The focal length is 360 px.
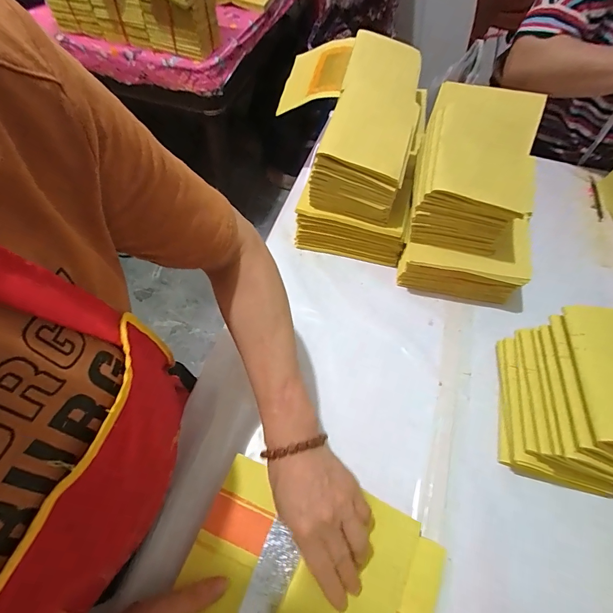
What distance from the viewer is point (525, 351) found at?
454mm

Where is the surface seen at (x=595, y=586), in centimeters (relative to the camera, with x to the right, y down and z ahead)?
(30.6, 29.6, 37.8)

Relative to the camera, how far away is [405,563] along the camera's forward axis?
0.34 meters

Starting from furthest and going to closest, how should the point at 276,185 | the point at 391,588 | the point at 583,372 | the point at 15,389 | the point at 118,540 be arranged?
the point at 276,185
the point at 583,372
the point at 391,588
the point at 118,540
the point at 15,389

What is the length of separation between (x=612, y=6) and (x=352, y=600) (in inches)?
37.67

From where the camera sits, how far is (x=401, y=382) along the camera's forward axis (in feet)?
1.54

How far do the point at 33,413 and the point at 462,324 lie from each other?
503 mm

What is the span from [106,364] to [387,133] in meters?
0.72

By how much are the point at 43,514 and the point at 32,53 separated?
214 millimetres

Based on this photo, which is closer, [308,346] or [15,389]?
[15,389]

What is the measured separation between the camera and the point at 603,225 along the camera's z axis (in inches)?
24.79

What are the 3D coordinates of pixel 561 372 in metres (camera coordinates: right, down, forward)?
(0.287, 0.074, 0.402)

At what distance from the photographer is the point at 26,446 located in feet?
0.56

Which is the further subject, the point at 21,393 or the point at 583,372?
the point at 583,372

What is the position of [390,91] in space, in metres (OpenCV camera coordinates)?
(0.160, -0.408, 0.679)

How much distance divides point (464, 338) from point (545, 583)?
281 millimetres

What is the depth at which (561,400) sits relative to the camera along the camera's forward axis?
1.275 ft

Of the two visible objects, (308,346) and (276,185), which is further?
(276,185)

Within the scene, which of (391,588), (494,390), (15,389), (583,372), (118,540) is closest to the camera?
(15,389)

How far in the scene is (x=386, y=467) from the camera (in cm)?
42.0

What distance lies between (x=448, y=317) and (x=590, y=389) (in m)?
0.19

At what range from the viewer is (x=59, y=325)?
0.18 m

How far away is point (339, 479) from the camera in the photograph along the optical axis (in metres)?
0.31
